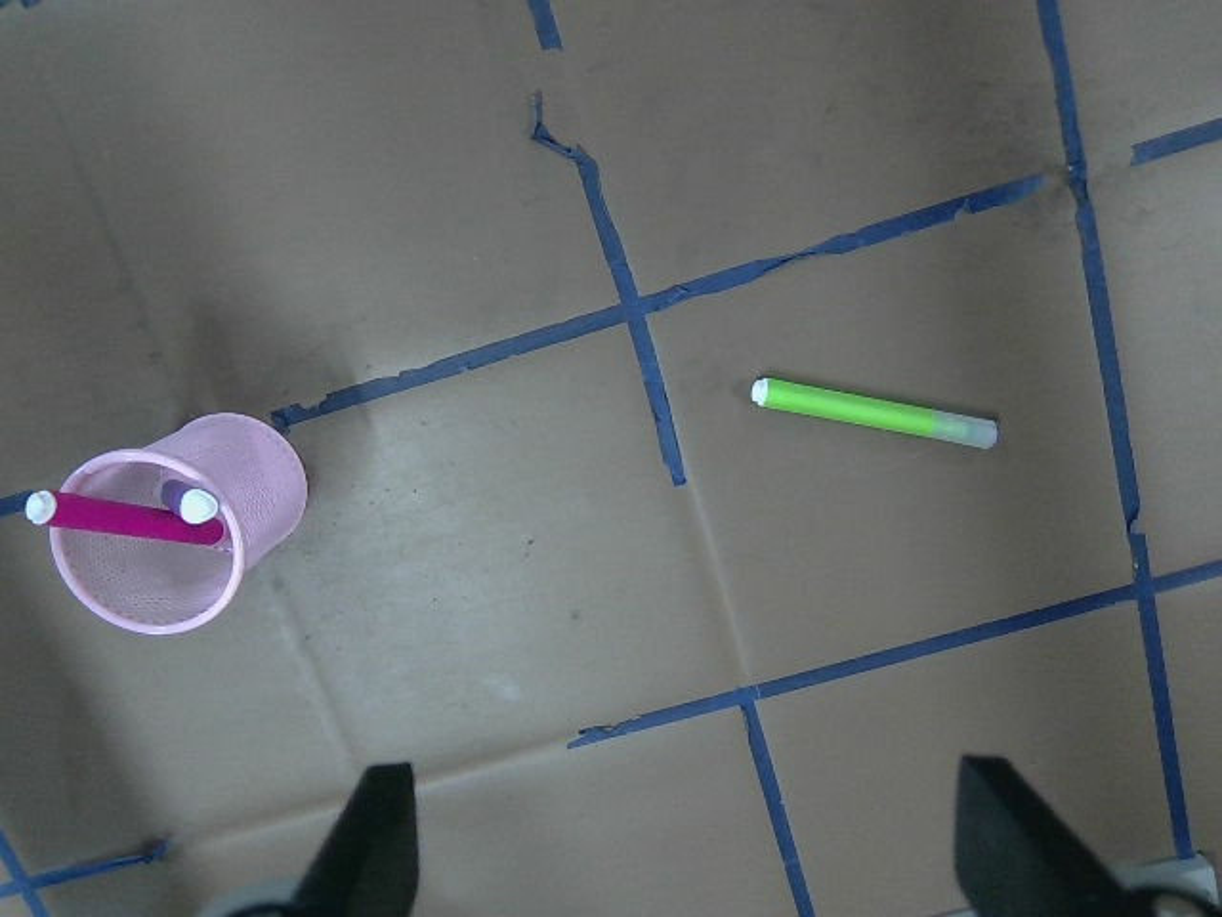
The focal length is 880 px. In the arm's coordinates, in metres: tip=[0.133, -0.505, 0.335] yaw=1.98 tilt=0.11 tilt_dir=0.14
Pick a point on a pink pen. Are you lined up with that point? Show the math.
Pink pen: at (125, 522)
Going straight down, the gripper lands at: (654, 442)
Offset right in the picture ≈ -0.249 m
Offset up in the picture ≈ -0.018 m
Picture right, in the arm's axes = (cos(yaw), sin(yaw)) = (cos(1.98), sin(1.98)) = (-0.398, 0.917)
Picture up, in the arm's axes = (-sin(yaw), cos(yaw)) = (-0.917, -0.398)
Move = offset right · picture right + offset up · picture up = -0.249 · (-0.398, 0.917) + (-0.018) · (-0.917, -0.398) = (0.116, -0.221) m
New position = tip + move = (0.133, -0.505) + (0.116, -0.221) = (0.249, -0.726) m
Distance to move = √(0.116² + (-0.221)²) = 0.250 m
Lined up (within 0.02 m)? 0.250 ≥ 0.02, so no
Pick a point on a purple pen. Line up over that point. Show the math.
Purple pen: at (193, 501)
Going straight down, the gripper lands at: (654, 442)
Offset right in the picture ≈ -0.202 m
Offset up in the picture ≈ -0.002 m
Picture right, in the arm's axes = (cos(yaw), sin(yaw)) = (cos(1.98), sin(1.98)) = (-0.398, 0.917)
Picture up, in the arm's axes = (-sin(yaw), cos(yaw)) = (-0.917, -0.398)
Move = offset right · picture right + offset up · picture up = -0.202 · (-0.398, 0.917) + (-0.002) · (-0.917, -0.398) = (0.082, -0.184) m
New position = tip + move = (0.133, -0.505) + (0.082, -0.184) = (0.215, -0.689) m
Distance to move = √(0.082² + (-0.184)²) = 0.201 m
Lined up to begin with (within 0.02 m)? 0.201 ≥ 0.02, so no
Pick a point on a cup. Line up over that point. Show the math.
Cup: at (163, 562)
Going straight down, the gripper lands at: (654, 442)
Offset right in the picture ≈ -0.259 m
Offset up in the picture ≈ -0.051 m
Picture right, in the arm's axes = (cos(yaw), sin(yaw)) = (cos(1.98), sin(1.98)) = (-0.398, 0.917)
Picture up, in the arm's axes = (-sin(yaw), cos(yaw)) = (-0.917, -0.398)
Move = offset right · picture right + offset up · picture up = -0.259 · (-0.398, 0.917) + (-0.051) · (-0.917, -0.398) = (0.150, -0.217) m
New position = tip + move = (0.133, -0.505) + (0.150, -0.217) = (0.283, -0.722) m
Distance to move = √(0.150² + (-0.217)²) = 0.264 m
Lined up to begin with (within 0.02 m)? 0.264 ≥ 0.02, so no
